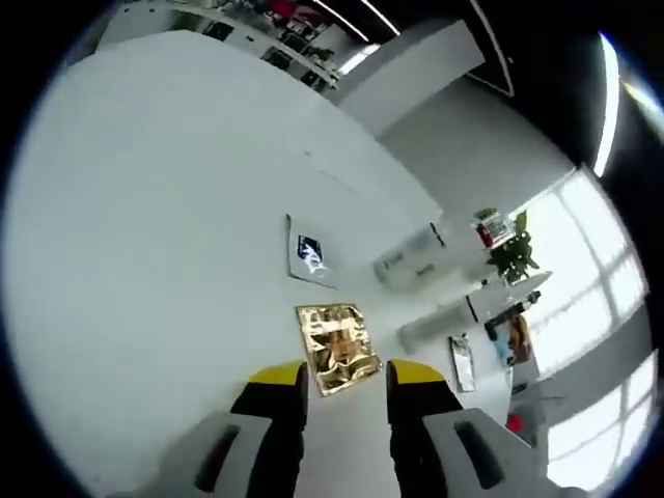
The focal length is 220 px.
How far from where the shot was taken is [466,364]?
317mm

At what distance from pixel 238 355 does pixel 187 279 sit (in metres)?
0.050

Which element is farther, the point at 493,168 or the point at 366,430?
the point at 493,168

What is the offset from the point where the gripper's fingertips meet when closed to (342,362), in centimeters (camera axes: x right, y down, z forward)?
(0.3, 2.2, 2.2)

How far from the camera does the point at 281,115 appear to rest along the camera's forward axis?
0.981 ft

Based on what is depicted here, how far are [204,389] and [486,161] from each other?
2.966m

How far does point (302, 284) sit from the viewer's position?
0.162 metres

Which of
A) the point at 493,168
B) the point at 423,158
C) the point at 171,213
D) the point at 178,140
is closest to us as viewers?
the point at 171,213

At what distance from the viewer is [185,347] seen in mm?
81

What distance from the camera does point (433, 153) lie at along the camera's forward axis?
101.08 inches

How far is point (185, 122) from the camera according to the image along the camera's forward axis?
0.140m

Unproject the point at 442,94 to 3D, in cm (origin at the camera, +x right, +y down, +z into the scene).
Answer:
(161.5, -269.6, 252.5)

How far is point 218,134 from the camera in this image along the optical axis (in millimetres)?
169

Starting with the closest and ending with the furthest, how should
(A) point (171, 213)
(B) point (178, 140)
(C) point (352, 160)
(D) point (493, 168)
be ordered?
(A) point (171, 213) < (B) point (178, 140) < (C) point (352, 160) < (D) point (493, 168)

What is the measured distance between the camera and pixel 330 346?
0.146 m

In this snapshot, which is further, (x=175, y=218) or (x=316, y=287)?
(x=316, y=287)

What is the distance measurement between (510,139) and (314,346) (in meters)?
3.119

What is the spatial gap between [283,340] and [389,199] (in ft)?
1.315

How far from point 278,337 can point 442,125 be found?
3.459m

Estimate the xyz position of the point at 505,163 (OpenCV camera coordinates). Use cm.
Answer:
(192.7, -115.7, 187.5)

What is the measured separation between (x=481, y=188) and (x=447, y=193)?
45.0 centimetres

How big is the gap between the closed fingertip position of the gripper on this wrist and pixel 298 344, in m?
0.027

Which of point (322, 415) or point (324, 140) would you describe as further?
point (324, 140)

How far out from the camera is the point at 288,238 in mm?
176

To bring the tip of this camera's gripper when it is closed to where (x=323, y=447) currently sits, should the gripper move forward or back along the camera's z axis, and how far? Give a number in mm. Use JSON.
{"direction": "back", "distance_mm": 27}

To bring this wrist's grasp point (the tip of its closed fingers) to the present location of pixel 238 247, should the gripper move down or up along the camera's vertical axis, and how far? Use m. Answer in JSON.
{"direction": "up", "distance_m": 0.060}

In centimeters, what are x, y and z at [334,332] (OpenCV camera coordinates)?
(-0.6, 5.2, 15.6)
